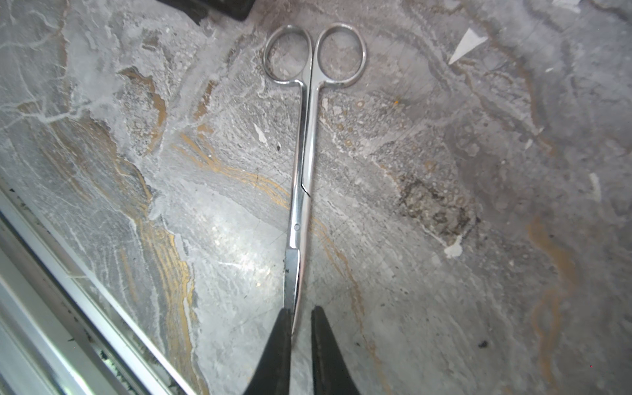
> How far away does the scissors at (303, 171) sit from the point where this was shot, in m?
It's 0.117m away.
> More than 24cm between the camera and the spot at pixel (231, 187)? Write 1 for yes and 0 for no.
0
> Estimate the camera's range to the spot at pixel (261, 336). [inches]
Roughly 4.6in from the viewpoint.
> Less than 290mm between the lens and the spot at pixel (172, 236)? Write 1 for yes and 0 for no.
1
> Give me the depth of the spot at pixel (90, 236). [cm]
Roughly 13.3cm from the viewpoint.
